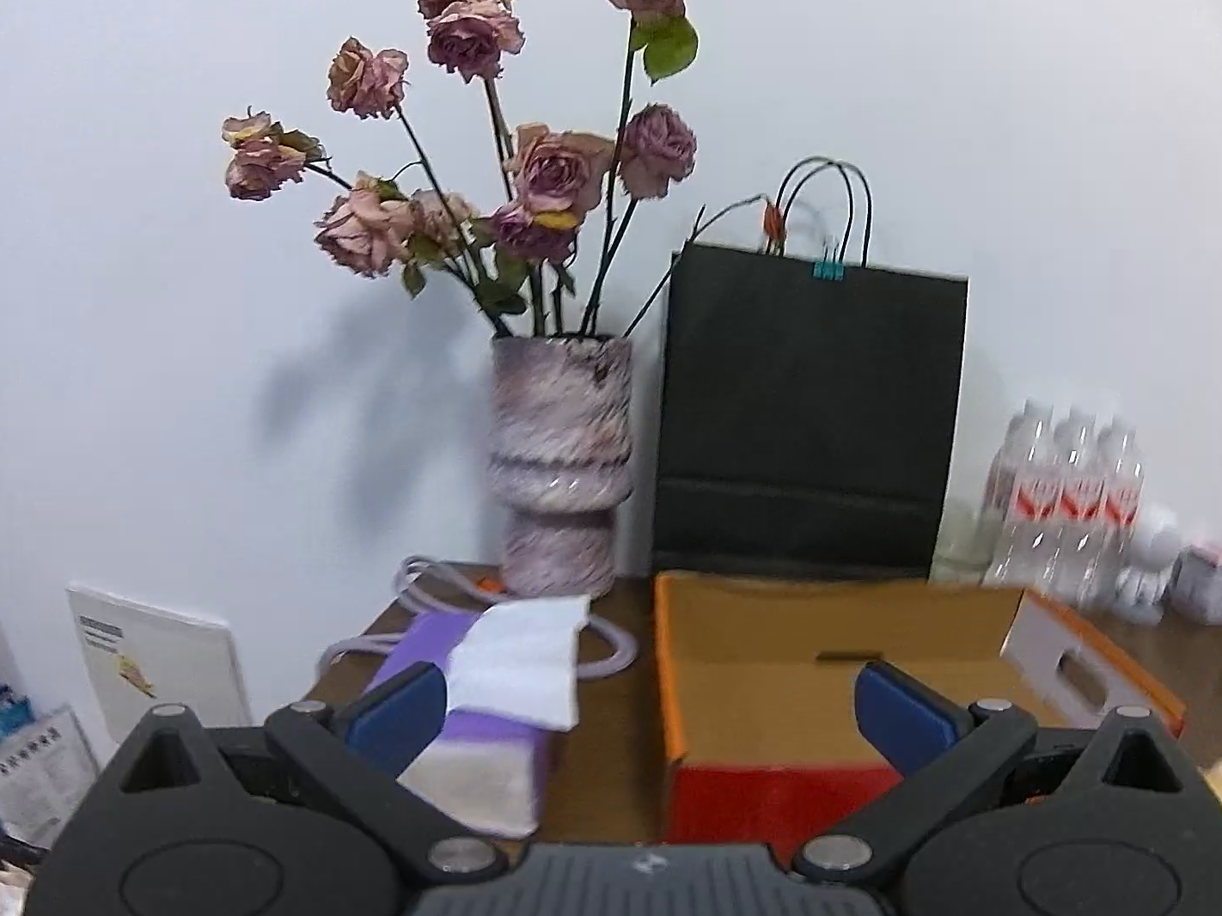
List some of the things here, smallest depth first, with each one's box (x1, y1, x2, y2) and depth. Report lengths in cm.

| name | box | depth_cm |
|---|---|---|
| purple tissue box | [369, 612, 551, 839] | 29.1 |
| dried pink rose | [428, 0, 524, 82] | 31.4 |
| white tissue | [446, 596, 589, 731] | 34.2 |
| dried pink rose | [222, 111, 274, 148] | 36.3 |
| dried pink rose | [327, 37, 408, 119] | 36.9 |
| dried pink rose | [315, 172, 417, 278] | 37.7 |
| dried pink rose | [225, 137, 307, 200] | 38.4 |
| dried pink rose | [508, 123, 614, 221] | 38.7 |
| red cardboard box | [655, 572, 1184, 860] | 40.2 |
| dried pink rose | [491, 201, 577, 263] | 40.7 |
| dried pink rose | [619, 103, 697, 200] | 41.3 |
| dried pink rose | [412, 190, 479, 257] | 47.2 |
| black paper bag | [653, 244, 967, 578] | 53.3 |
| white cable | [317, 556, 638, 680] | 54.8 |
| plastic water bottle | [1053, 408, 1104, 605] | 58.6 |
| plastic water bottle | [986, 403, 1060, 590] | 60.9 |
| plastic water bottle | [976, 400, 1053, 565] | 62.6 |

